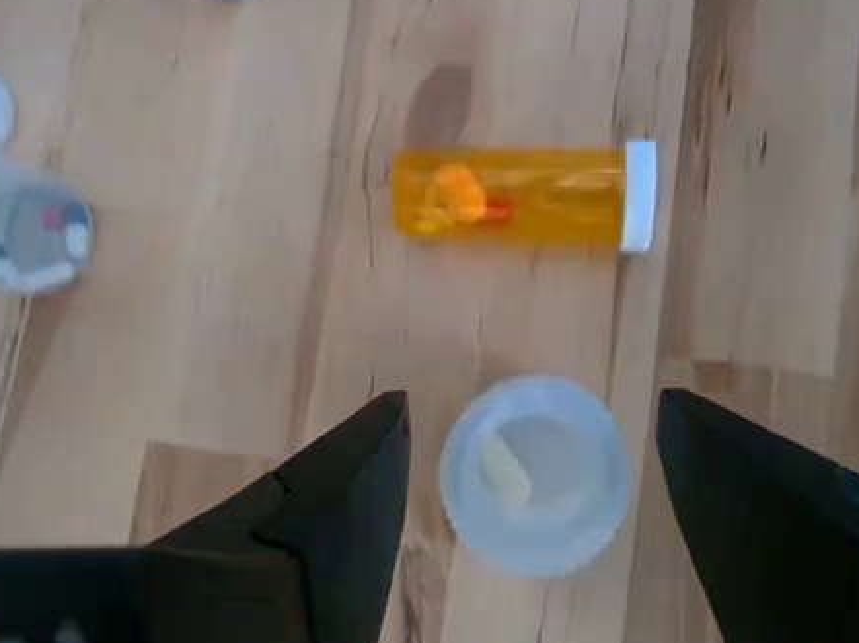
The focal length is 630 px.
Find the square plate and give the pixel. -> I can't tell, because I don't see any square plate.
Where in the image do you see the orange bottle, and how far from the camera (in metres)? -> (519, 197), 0.159 m
